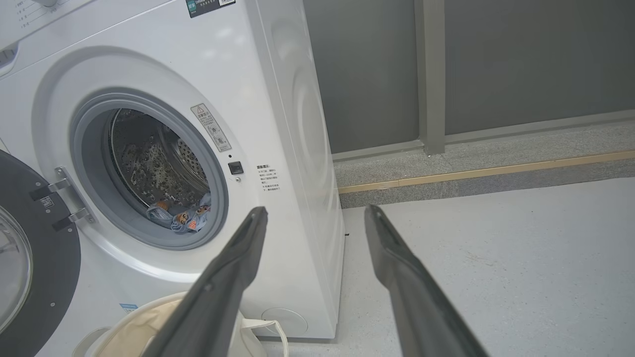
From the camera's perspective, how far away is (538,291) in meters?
0.61

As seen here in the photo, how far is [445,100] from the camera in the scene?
1152 mm

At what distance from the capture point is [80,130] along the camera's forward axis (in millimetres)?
455

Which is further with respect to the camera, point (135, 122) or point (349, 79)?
point (349, 79)

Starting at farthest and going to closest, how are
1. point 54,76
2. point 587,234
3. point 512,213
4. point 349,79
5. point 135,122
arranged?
point 349,79 > point 512,213 > point 587,234 > point 135,122 > point 54,76

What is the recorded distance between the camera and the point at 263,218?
0.338 feet

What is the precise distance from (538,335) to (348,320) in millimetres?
437

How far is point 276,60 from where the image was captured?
401 millimetres

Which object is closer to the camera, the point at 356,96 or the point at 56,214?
the point at 56,214

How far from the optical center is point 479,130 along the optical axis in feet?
3.91

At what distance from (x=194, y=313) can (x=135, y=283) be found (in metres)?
0.73

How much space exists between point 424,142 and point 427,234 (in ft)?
1.69

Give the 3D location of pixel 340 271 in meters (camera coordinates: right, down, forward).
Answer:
(0.078, 0.296, 0.770)

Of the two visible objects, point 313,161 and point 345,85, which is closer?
point 313,161

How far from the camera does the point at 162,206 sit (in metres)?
0.61

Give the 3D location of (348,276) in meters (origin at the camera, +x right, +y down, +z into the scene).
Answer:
(0.105, 0.324, 0.796)

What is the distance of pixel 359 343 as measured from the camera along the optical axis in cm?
59.4

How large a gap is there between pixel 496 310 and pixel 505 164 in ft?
2.18

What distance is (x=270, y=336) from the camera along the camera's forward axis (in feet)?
1.88

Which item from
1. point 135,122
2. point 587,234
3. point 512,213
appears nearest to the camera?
point 135,122

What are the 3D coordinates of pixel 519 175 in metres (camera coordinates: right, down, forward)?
(0.849, -0.009, 0.991)

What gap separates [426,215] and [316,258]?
0.67 meters

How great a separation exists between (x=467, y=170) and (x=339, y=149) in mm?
610
